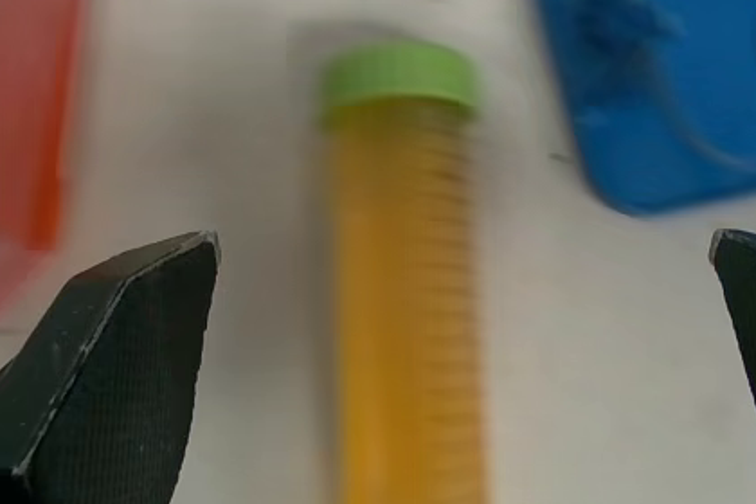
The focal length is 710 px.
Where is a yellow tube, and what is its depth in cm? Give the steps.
Pixel: (398, 98)
Edge pixels: (339, 336), (476, 332)
Size in the image = √((476 − 339)² + (336 − 332)²) = 137 px
True size ≈ 2.8 cm
Depth = focal length × true size / size in the image = 710 × 2.8 / 137 = 14.5 cm
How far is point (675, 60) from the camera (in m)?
0.14
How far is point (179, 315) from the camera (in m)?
0.09
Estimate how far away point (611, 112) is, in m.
0.17
